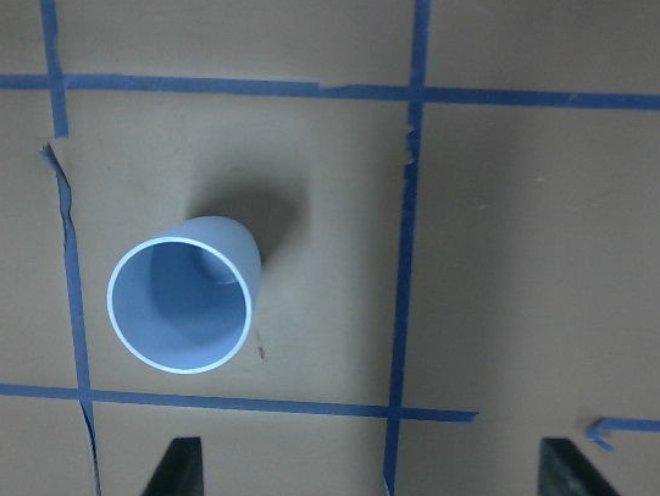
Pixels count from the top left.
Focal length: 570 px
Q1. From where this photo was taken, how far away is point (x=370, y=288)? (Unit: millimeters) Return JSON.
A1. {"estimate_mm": 412}

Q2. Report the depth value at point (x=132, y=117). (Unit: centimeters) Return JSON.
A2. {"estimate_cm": 38.3}

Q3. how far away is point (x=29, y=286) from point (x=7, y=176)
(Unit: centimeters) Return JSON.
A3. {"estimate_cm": 8.2}

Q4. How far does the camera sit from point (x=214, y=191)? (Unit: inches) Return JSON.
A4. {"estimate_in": 15.6}

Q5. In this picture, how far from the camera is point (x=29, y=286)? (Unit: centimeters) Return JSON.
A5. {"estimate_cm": 41.9}

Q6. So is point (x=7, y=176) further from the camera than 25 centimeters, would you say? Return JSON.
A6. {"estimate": true}

